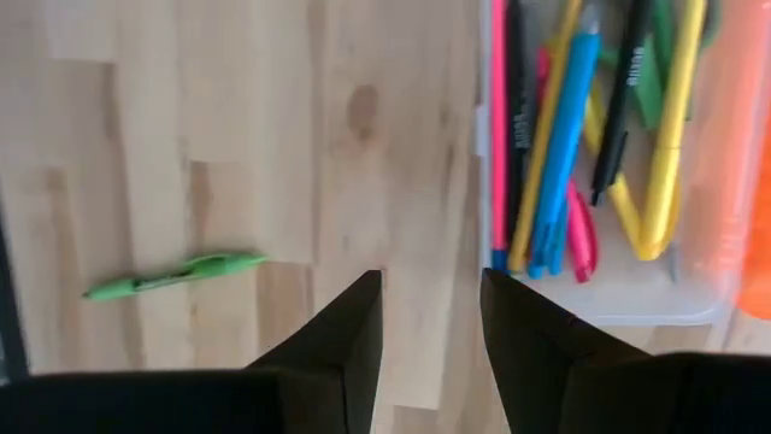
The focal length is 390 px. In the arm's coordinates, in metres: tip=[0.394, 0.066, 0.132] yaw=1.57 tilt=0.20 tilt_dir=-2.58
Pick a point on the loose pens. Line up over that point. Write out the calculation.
Loose pens: pixel (175, 276)
Spot straight below the gripper: (435, 206)
Offset right in the picture ≈ -0.176 m
Offset up in the picture ≈ -0.050 m
Picture right, in the arm's axes = (cos(yaw), sin(yaw)) = (cos(1.57), sin(1.57)) = (0.001, 1.000)
Picture up, in the arm's axes = (-sin(yaw), cos(yaw)) = (-1.000, 0.001)
Move = offset right × picture right + offset up × picture up = -0.176 × (0.001, 1.000) + (-0.050) × (-1.000, 0.001) = (0.050, -0.176) m
Goal = tip + move = (0.394, 0.066) + (0.050, -0.176) = (0.444, -0.110) m
Distance to move = √(0.050² + (-0.176)²) = 0.183 m
Lined up before moving (within 0.02 m)? 0.183 ≥ 0.02, so no
